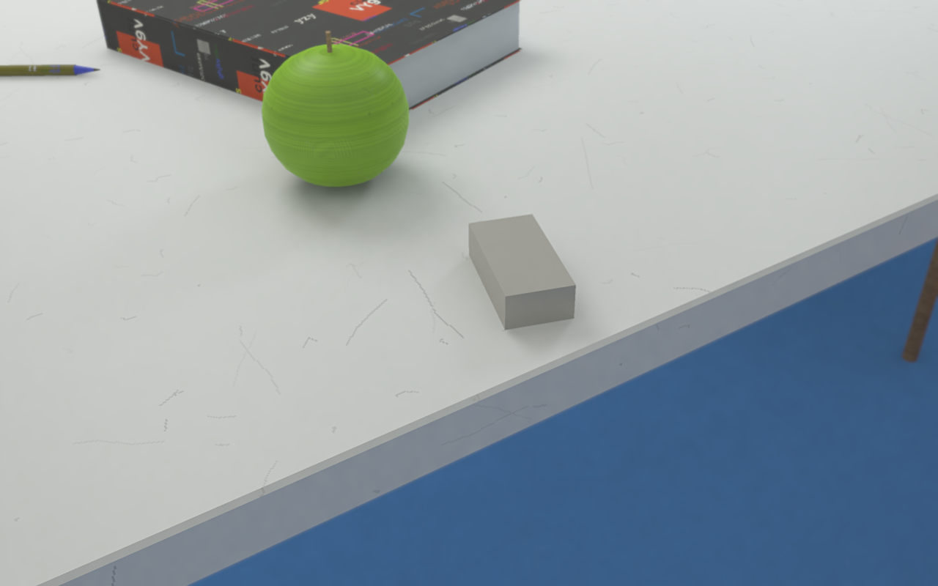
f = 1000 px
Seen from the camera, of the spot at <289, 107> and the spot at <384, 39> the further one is the spot at <384, 39>.
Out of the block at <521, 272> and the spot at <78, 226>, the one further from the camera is the spot at <78, 226>.
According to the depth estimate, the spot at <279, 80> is 49.1 centimeters from the camera.
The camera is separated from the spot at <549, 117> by 59.1 centimeters.
